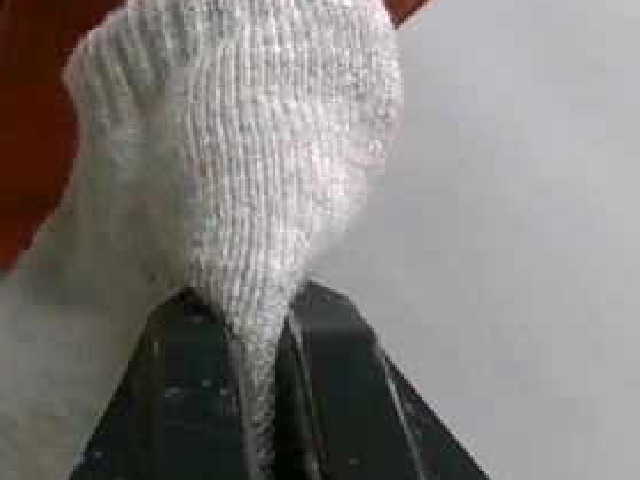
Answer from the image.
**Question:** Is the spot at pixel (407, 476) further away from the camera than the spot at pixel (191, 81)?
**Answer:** No

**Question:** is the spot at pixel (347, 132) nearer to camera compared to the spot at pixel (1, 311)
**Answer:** Yes

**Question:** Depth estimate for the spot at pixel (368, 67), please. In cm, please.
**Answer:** 10.2

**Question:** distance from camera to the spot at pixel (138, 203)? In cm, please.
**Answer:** 9.9

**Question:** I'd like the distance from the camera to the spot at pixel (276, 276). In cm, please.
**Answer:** 8.4

